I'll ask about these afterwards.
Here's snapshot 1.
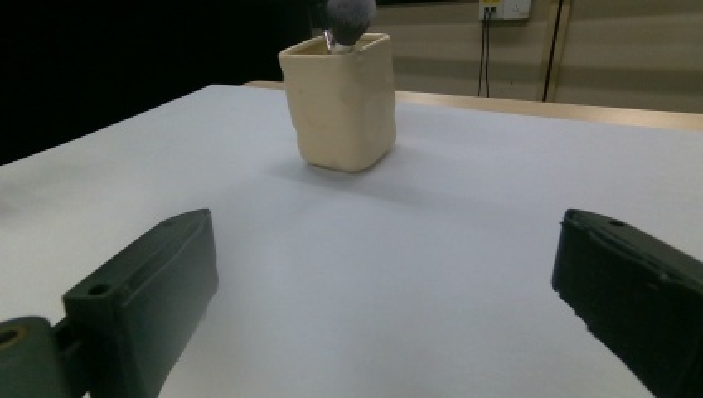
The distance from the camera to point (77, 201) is 14.4 inches.
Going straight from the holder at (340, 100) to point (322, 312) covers 6.6 inches.
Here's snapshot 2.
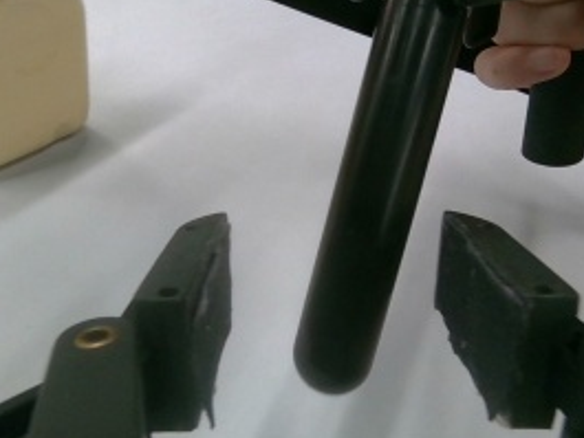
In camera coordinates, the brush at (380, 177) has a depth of 3.6 inches.
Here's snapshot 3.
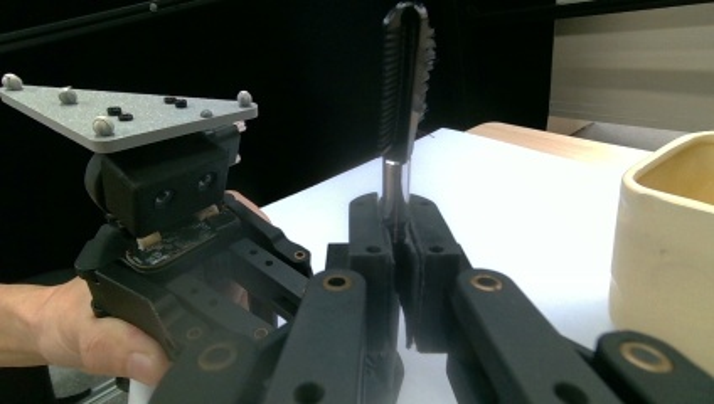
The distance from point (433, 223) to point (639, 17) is 61.7 inches.
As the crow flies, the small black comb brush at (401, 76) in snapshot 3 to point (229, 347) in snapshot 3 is 2.3 inches.
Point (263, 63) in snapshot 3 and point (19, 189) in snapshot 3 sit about 27.7 inches from each other.
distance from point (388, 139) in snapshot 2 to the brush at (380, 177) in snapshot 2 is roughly 0.3 inches
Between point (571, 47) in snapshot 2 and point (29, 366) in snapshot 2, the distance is 8.3 inches.
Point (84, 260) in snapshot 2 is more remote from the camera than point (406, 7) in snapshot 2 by 4.5 inches.
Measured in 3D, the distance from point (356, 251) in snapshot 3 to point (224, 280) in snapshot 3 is 4.4 inches.
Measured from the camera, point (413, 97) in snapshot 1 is 21.9 inches away.
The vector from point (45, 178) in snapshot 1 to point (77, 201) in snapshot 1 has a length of 4.1 inches.
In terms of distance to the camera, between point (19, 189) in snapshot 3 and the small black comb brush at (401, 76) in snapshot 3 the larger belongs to point (19, 189) in snapshot 3.
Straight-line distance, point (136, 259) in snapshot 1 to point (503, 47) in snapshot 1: 60.7 inches.
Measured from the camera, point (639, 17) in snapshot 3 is 47.3 inches away.
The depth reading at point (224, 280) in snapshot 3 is 6.6 inches.
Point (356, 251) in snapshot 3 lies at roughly 3.0 inches from the camera.
